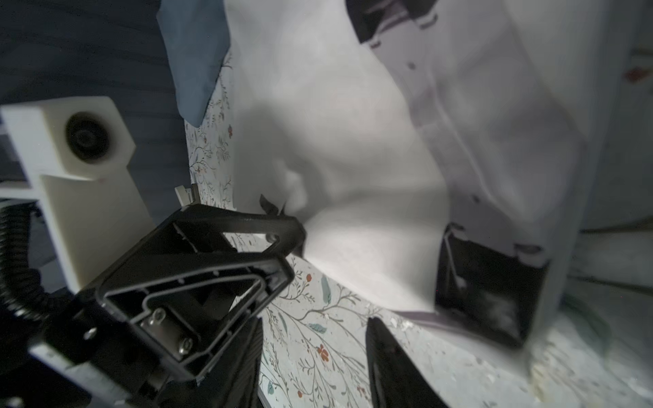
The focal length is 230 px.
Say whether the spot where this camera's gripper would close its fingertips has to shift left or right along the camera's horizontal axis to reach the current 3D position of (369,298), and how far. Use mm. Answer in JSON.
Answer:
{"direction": "right", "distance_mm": 31}

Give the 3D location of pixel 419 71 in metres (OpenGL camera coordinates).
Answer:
(0.038, 0.044, -0.084)

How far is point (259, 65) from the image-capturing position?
0.530ft

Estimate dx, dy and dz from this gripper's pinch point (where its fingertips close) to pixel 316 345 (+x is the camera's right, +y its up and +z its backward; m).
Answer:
(0.002, -0.083, -0.127)

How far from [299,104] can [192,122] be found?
0.349 m

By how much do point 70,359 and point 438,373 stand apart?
17.7 cm

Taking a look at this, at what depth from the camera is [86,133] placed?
10.4 centimetres

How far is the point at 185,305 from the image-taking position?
11.7 centimetres

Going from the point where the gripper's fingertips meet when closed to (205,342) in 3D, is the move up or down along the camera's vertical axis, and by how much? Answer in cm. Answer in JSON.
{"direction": "down", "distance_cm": 1.9}

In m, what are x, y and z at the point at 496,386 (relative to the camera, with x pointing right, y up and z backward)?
(0.085, -0.082, -0.107)

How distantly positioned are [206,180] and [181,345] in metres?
0.375

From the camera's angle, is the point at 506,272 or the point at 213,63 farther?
the point at 213,63

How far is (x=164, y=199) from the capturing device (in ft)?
1.928

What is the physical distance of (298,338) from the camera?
0.248m

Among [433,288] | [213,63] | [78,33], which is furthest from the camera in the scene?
[78,33]

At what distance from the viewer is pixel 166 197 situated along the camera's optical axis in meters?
0.592

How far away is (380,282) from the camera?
117mm

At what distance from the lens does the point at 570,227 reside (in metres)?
0.078

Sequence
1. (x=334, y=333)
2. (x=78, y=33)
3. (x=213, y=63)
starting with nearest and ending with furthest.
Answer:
(x=334, y=333)
(x=213, y=63)
(x=78, y=33)

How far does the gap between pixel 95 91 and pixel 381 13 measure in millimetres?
640

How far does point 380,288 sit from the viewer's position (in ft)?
0.386

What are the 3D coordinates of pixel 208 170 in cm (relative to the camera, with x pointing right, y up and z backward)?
(-19.8, 5.0, -42.5)

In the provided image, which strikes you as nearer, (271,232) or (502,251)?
(502,251)

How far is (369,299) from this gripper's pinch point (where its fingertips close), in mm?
44

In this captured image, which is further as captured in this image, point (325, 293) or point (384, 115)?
point (325, 293)

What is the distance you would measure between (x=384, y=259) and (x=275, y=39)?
143 mm

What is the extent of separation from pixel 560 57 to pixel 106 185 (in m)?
0.195
